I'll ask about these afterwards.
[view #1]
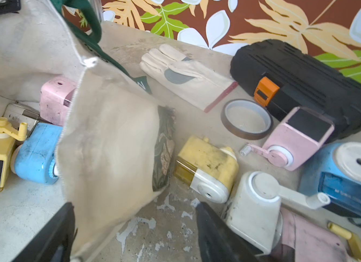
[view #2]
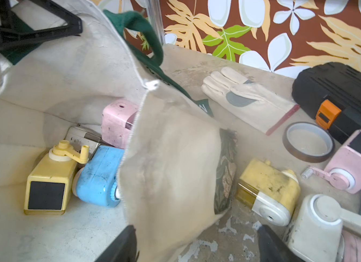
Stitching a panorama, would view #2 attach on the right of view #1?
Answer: no
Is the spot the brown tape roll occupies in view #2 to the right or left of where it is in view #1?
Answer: right
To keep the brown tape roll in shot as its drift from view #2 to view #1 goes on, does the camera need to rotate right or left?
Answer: left
